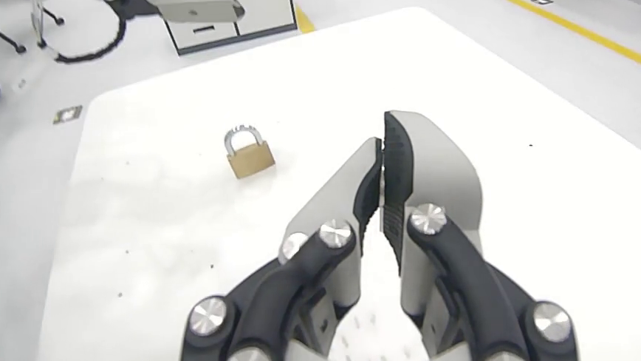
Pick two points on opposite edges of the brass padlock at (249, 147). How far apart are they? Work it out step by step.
Physical span ≈ 4.3 cm
Endpoints: (228, 158), (265, 141)
Apparent span = √((265 − 228)² + (158 − 141)²) = 41 px
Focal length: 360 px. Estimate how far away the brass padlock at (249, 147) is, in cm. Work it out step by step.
Depth = focal length × physical span ÷ apparent span = 360 × 4.3 ÷ 41 = 37.8 cm
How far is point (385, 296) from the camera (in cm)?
27.6
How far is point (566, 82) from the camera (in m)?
1.681
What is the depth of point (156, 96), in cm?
55.2
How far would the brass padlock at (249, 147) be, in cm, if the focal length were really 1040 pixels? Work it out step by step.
Depth = focal length × physical span ÷ apparent span = 1040 × 4.3 ÷ 41 = 109.1 cm
